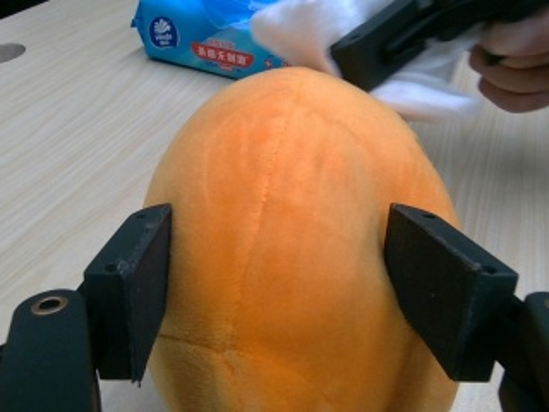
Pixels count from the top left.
lens-to-pixel (330,229) distance (mm):
86
pixel (122,83) depth (from camera) (mm):
329
the plush toy at (295,224) depth (mm):
84
lens-to-pixel (283,364) distance (mm):
82
pixel (441,62) z distance from camera (mm):
160
camera depth of pixel (273,201) (mm):
85
larger camera distance pixel (299,212) or pixel (412,115):
pixel (412,115)
